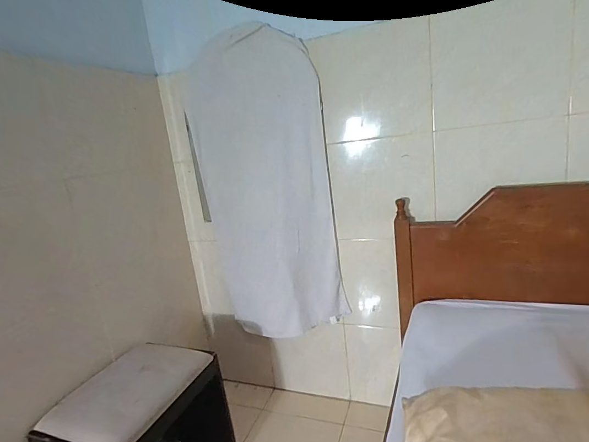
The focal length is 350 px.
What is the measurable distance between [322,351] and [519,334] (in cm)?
90.9

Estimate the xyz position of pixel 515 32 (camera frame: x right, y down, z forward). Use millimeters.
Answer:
(710, -606, 1119)

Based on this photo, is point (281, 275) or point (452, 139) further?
point (281, 275)

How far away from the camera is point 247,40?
1.463 metres

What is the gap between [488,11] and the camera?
43.79 inches

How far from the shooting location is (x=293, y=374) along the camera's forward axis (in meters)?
1.768

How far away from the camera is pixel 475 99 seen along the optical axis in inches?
47.58

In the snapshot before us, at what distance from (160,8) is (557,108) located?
1706 mm

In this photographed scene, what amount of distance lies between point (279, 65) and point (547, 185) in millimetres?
1082

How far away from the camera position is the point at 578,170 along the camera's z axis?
1.146 meters

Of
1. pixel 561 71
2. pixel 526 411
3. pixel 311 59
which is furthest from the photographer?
pixel 311 59

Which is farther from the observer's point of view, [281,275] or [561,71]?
[281,275]

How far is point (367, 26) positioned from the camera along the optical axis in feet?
4.196

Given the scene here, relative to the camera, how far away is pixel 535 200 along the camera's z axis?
1.152 m

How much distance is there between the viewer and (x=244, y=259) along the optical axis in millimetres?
1713

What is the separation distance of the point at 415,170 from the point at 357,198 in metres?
0.256

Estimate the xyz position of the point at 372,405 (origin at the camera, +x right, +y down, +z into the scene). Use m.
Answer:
(0.369, 0.879, 1.652)

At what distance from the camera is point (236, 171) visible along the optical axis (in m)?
1.638

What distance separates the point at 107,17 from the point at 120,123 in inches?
18.55

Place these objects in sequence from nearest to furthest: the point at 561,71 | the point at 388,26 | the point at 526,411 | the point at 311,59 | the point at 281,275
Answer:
the point at 526,411 → the point at 561,71 → the point at 388,26 → the point at 311,59 → the point at 281,275

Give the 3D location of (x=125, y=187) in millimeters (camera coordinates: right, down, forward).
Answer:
(-785, -154, 1613)

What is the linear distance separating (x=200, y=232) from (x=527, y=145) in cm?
148.3

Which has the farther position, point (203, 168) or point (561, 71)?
point (203, 168)
